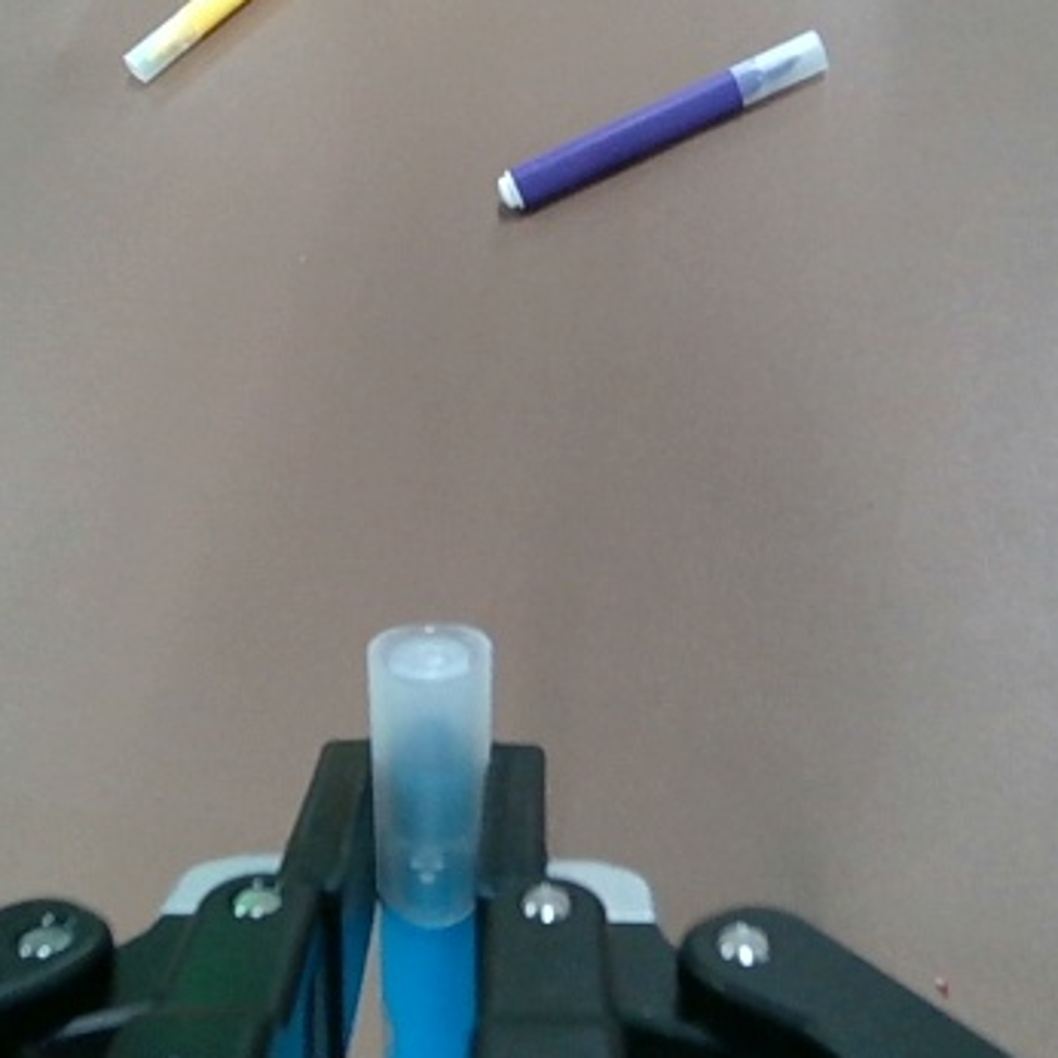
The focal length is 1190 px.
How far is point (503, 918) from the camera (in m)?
0.116
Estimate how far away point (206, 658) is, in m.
0.379
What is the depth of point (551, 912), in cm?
11.6
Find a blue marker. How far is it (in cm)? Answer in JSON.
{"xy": [698, 108], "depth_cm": 44.0}
